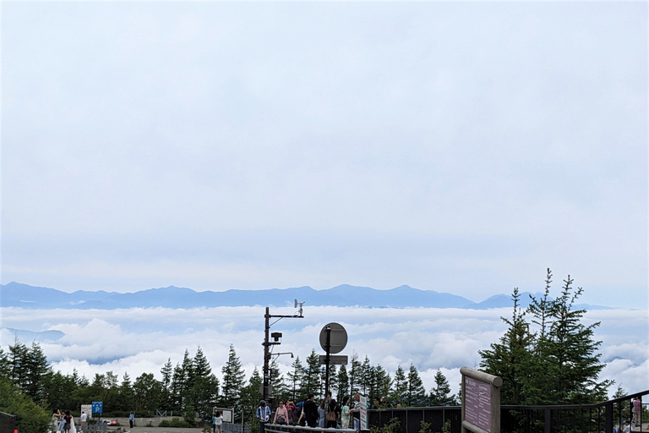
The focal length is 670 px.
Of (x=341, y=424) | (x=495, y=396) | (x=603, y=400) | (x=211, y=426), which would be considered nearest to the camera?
(x=495, y=396)

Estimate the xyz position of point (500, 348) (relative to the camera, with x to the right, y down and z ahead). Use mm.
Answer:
(4555, 3419, 17312)

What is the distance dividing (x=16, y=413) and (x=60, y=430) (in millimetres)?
8127

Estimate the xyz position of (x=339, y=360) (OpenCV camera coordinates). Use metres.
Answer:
(0.37, 3.60, 16.75)

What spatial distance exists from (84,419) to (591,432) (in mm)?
49883

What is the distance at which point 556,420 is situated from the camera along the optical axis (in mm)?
12586

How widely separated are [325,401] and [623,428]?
767 centimetres

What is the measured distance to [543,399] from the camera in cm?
1459

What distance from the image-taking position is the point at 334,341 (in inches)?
669

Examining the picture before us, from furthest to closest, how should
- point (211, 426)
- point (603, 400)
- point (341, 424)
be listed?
point (211, 426), point (341, 424), point (603, 400)

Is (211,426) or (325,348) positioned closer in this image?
(325,348)

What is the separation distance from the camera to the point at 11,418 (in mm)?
18484

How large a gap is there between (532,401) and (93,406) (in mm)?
70920

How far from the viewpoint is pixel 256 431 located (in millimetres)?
48625

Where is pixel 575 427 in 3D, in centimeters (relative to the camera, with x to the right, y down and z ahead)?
(467, 393, 1248)

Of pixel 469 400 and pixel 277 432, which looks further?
pixel 277 432

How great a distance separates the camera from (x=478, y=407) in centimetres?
1068

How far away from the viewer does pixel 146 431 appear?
190 ft

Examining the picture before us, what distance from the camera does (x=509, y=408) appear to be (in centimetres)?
1208

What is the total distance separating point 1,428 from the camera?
666 inches

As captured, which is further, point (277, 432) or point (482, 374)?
point (277, 432)

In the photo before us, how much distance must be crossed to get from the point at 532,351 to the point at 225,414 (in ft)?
141

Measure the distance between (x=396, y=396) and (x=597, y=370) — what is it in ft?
24.6
